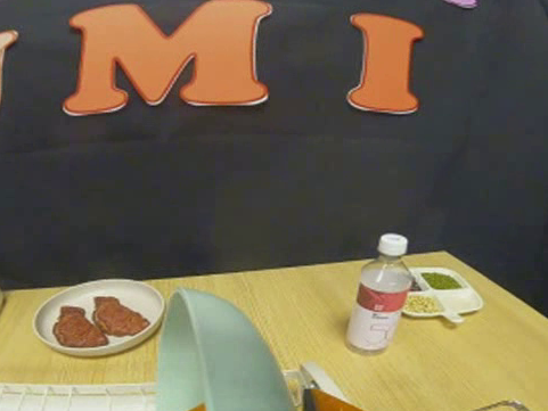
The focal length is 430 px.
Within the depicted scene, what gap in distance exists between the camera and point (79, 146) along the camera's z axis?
616mm

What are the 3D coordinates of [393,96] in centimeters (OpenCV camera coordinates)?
(20.8, -20.7, 67.8)

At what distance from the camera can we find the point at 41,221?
637mm

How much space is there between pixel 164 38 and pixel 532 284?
929mm

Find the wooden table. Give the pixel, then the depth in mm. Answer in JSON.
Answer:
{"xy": [525, 355], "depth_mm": 477}

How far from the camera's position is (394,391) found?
1.390 feet

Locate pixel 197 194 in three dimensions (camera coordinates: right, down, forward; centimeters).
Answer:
(-12.1, -2.0, 67.5)

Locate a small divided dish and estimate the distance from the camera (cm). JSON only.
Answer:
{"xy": [446, 289], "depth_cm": 62.7}

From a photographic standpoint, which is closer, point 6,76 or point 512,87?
point 6,76

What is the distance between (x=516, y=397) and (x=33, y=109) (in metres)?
0.81

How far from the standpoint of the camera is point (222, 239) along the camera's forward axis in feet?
2.31

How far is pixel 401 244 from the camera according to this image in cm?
45.5

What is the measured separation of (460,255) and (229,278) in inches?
18.51

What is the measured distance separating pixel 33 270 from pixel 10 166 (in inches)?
7.92

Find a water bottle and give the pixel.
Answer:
(379, 298)

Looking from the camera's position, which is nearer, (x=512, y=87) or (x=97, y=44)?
(x=97, y=44)

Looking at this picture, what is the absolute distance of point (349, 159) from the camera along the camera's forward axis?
701 millimetres

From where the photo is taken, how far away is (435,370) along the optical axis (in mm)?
455

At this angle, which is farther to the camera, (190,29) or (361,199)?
(361,199)

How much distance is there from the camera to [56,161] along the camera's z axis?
0.61 m
